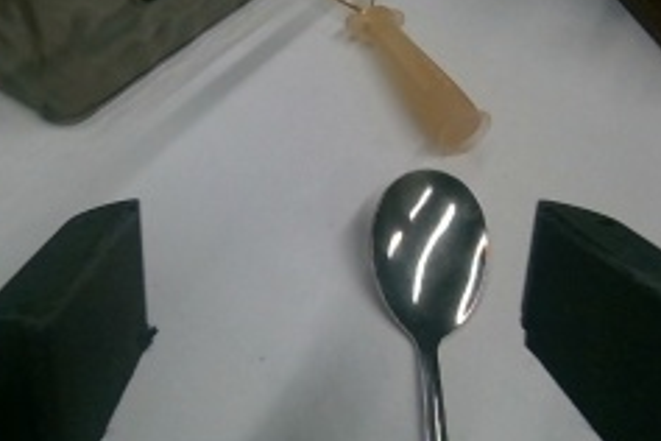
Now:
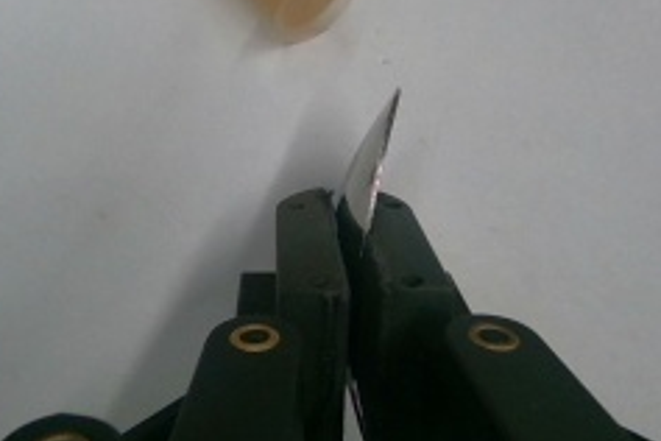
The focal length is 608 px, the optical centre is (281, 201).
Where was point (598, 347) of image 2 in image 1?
hidden
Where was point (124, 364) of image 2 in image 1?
[339, 306]
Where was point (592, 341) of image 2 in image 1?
hidden
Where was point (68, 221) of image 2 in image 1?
[310, 227]
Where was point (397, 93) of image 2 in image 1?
[513, 189]
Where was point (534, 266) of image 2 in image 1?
hidden
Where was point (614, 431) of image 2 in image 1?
on the gripper
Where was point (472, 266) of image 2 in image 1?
hidden
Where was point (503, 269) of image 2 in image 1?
hidden
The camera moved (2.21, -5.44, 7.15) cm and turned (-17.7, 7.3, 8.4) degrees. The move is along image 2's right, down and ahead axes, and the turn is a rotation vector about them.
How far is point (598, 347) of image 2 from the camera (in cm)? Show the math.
Match in image 1: hidden, so can't triangulate
Depth ≈ 12.1 cm
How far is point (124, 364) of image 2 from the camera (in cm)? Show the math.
Match in image 1: (339, 306)
Lens distortion: small
With the camera's turn undone = (339, 306) rotated by (17.7, -7.3, -8.4) degrees = (262, 113)
Parallax in y = 113 - 364 = -251 px
Pixels from centre = 113 - 201 = -88 px
Depth = (focal length × move down - pixels from centre × move ahead) / parallax = (608 × (-5.44) - (-88) × 7.15) / (-251) = (-3307.52 - (-629.2)) / (-251) = -2678.32 / (-251) = 10.7 cm
